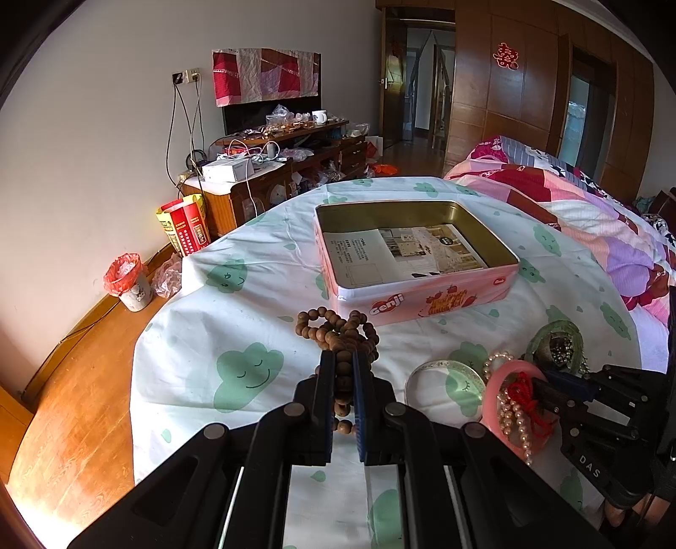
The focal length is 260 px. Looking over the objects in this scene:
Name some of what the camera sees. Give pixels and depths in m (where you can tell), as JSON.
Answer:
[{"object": "brown wooden bead bracelet", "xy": [342, 330]}, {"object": "red-lined bin", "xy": [127, 279], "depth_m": 0.872}, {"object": "printed leaflet", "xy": [402, 254], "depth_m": 0.302}, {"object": "open pink tin", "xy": [423, 292], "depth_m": 0.208}, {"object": "patchwork bed", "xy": [592, 203]}]

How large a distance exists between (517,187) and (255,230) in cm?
85.4

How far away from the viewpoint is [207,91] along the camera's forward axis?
992 mm

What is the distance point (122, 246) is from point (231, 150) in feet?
2.630

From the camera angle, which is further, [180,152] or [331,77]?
[331,77]

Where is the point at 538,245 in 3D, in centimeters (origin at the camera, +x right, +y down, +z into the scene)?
(31.7, -7.4, 32.5)

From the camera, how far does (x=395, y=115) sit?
117.73 inches

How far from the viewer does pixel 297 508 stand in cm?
10.8

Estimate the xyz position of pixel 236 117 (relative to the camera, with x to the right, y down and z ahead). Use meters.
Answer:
(-0.597, -0.992, 1.156)

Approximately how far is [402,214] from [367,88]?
2.870 m

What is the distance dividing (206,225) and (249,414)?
1316 millimetres

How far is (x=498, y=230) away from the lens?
0.352 metres

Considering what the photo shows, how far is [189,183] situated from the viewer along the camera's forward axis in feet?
3.700

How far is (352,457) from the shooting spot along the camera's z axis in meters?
0.135

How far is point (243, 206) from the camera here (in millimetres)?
1141

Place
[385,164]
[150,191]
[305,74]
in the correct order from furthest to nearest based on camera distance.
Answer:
[385,164] → [305,74] → [150,191]

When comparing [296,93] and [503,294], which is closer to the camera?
[503,294]

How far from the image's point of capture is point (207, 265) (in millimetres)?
261
